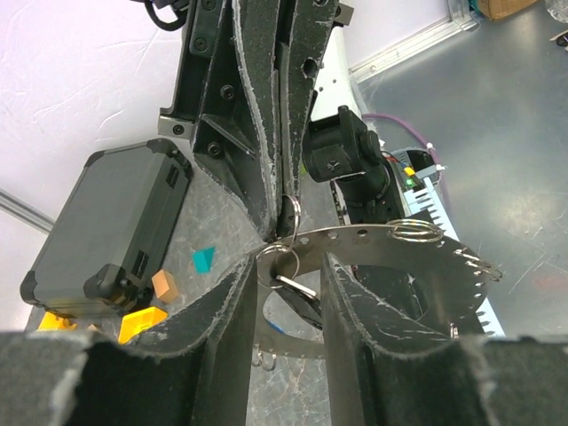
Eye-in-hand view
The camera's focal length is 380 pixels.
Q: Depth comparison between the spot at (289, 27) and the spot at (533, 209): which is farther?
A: The spot at (533, 209).
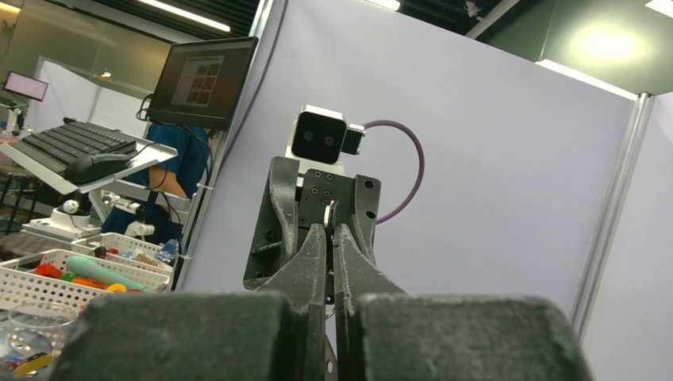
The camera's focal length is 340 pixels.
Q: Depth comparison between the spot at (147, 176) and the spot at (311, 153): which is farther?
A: The spot at (147, 176).
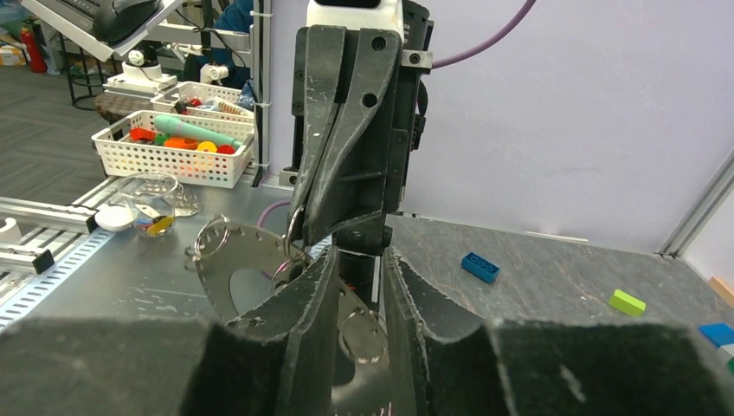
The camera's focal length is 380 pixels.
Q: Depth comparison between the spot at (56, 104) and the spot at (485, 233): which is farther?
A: The spot at (56, 104).
